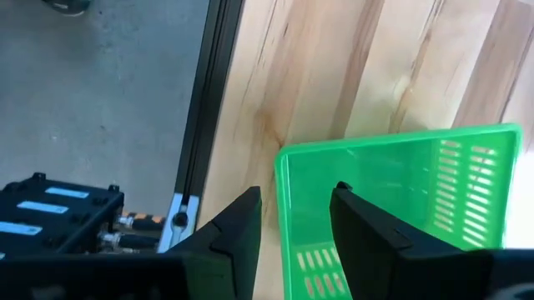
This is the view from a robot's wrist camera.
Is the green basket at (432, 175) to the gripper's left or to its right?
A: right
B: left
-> A
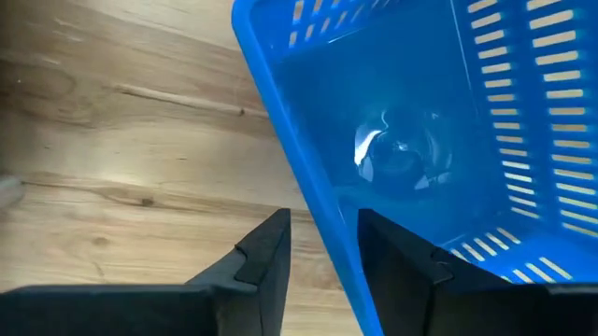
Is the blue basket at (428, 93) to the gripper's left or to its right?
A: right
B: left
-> A
